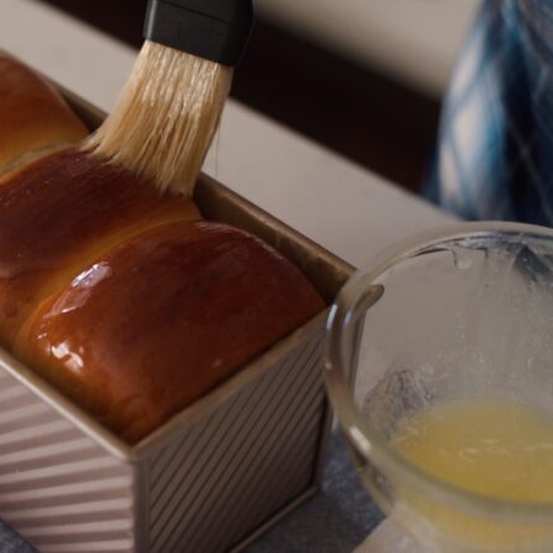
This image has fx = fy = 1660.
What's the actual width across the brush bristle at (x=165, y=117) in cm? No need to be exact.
4 cm
